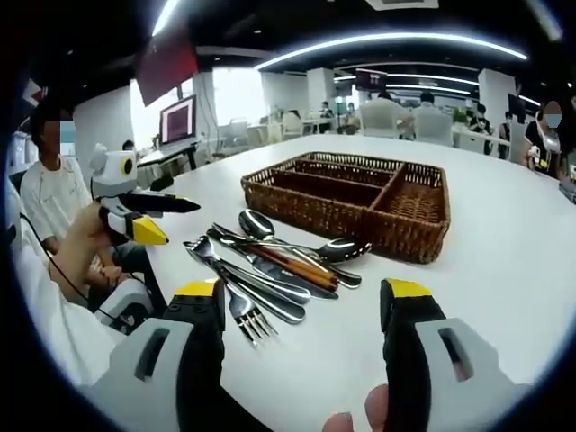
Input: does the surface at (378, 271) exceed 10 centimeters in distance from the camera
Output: yes
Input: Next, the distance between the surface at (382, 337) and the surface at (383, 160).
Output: 37 centimeters
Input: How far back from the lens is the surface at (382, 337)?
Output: 12 centimeters
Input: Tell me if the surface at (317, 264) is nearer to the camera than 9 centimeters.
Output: no
